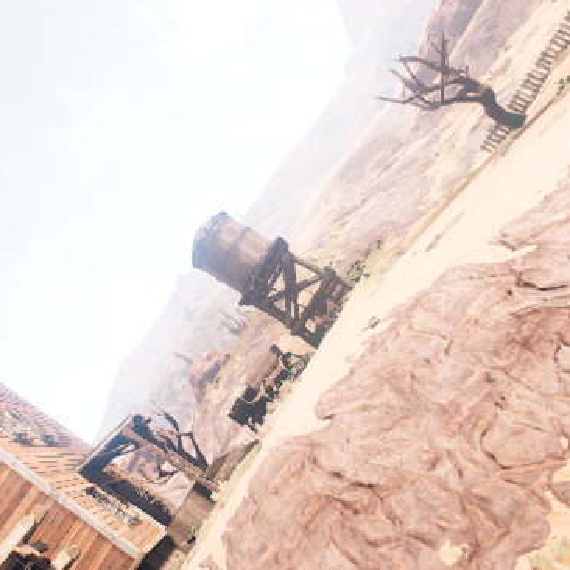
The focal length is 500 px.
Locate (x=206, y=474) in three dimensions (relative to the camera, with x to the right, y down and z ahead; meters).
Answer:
(-2.40, 5.72, 14.35)

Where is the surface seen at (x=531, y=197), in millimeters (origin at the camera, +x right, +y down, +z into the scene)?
(3032, -1054, 6750)

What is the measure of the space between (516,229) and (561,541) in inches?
144

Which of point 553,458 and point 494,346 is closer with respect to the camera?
point 553,458

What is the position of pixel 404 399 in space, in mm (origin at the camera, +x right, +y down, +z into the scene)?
(1326, 1333, 5777)

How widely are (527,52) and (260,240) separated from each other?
2568 cm

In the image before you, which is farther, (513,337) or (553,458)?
(513,337)

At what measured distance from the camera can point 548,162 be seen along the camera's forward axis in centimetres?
790

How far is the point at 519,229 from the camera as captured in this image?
6.44m

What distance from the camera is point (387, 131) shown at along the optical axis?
6929cm

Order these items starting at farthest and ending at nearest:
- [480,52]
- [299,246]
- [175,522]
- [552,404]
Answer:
1. [299,246]
2. [480,52]
3. [175,522]
4. [552,404]

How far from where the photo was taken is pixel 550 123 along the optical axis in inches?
445

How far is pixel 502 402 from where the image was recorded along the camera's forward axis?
515 cm

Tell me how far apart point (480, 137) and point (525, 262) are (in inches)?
1165

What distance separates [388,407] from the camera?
5844mm

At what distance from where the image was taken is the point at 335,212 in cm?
4600

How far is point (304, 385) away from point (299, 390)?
0.66 feet

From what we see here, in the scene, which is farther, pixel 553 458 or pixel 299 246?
pixel 299 246

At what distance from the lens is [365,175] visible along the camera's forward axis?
205 ft

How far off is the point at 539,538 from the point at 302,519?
245 centimetres

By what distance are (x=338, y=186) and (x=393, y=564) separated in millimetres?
62987

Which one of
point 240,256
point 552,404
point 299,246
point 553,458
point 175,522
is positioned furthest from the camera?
point 299,246

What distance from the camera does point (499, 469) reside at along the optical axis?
4748 mm
